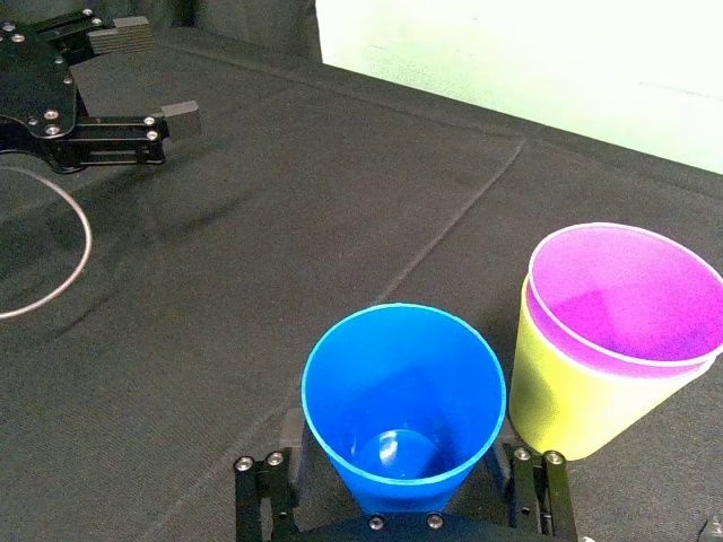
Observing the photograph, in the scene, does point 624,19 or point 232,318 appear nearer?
point 232,318

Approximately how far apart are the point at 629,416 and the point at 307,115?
38.5 cm

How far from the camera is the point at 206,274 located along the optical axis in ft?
0.959

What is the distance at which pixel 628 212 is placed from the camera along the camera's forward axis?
31.5 cm

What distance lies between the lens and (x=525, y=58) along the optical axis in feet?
2.086

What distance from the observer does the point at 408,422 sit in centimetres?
19.2

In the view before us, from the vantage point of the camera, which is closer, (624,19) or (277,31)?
(624,19)

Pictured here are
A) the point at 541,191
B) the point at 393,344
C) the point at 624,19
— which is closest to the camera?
the point at 393,344

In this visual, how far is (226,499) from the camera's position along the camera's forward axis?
0.638ft

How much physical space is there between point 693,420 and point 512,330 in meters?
0.092

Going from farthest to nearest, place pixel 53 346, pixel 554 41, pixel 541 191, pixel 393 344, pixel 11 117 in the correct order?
1. pixel 554 41
2. pixel 541 191
3. pixel 53 346
4. pixel 11 117
5. pixel 393 344

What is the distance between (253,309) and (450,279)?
0.123 m

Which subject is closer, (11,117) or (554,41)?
(11,117)

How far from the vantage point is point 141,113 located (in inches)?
18.27

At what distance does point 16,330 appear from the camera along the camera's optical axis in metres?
0.266

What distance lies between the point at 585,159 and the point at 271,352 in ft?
0.963

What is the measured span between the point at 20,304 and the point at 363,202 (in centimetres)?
23.7

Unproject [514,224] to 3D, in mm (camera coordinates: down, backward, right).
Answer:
(-38, -314, 105)

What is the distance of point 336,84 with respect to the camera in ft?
1.608

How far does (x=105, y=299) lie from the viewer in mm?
281

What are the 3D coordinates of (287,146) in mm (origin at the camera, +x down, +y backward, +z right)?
(-120, -402, -71)

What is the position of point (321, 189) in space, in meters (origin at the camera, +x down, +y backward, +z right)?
(-0.071, -0.354, -0.035)

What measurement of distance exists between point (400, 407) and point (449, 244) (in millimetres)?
144
